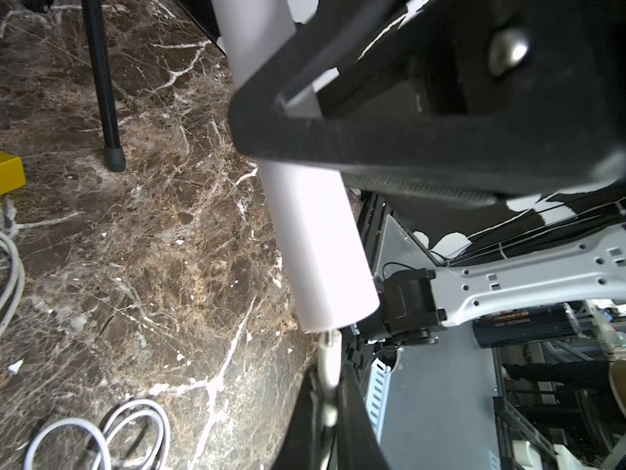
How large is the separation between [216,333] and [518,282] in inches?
13.24

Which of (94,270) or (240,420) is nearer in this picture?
(94,270)

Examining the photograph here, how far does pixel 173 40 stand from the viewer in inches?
16.38

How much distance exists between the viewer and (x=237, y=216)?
37.2cm

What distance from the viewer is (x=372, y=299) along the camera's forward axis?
72mm

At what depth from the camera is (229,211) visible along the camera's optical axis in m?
0.367

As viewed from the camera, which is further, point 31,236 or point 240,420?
point 240,420

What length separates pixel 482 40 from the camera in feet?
0.161

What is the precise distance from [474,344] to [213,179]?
720 mm

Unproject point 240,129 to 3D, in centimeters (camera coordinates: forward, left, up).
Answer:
(7.1, 1.9, 2.6)

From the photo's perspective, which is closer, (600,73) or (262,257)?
(600,73)

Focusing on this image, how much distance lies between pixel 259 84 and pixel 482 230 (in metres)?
0.707

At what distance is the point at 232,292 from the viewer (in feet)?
1.077

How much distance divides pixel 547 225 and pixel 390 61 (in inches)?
25.87

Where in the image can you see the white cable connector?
(330, 353)

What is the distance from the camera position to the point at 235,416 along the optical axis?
28.3 cm

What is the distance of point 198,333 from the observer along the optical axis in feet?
0.948

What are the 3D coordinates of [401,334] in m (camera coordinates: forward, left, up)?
(0.352, -0.119, -0.125)
